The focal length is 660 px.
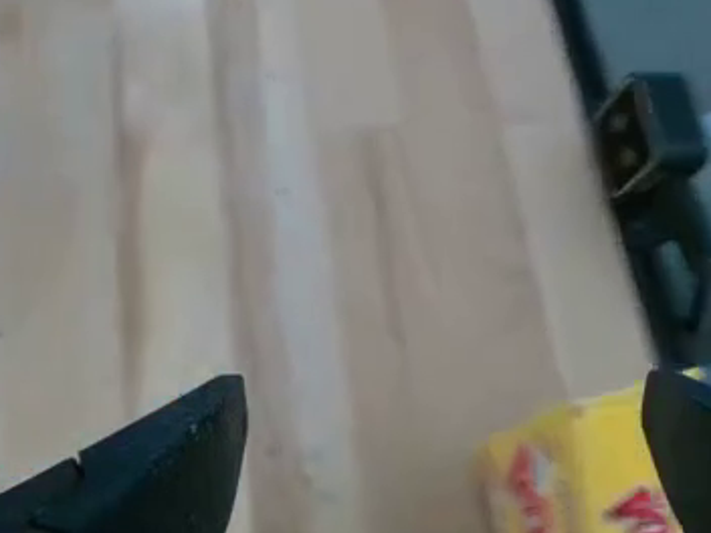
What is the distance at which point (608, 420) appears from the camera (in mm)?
159

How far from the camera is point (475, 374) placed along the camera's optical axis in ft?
0.932

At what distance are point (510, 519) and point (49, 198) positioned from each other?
0.244 meters

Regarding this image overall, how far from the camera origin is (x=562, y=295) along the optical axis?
29.9 centimetres

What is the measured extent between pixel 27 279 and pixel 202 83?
12.6 centimetres

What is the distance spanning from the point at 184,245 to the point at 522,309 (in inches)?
6.16

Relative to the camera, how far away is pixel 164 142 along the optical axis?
32.0cm

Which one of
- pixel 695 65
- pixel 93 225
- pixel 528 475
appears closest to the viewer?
pixel 528 475

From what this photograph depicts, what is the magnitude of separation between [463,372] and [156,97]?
0.200 m

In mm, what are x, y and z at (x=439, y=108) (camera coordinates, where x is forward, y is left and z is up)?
(332, -43, 80)

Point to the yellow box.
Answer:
(600, 531)

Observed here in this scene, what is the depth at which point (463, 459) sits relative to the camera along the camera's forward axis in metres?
0.271

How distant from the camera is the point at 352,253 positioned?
302 millimetres

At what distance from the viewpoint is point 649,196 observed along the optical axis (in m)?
0.291

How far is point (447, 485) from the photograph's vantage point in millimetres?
267

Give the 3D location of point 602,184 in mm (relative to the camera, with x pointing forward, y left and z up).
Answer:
(320, -123, 40)

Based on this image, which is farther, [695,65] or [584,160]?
[695,65]

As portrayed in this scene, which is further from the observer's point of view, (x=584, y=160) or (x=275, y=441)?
(x=584, y=160)
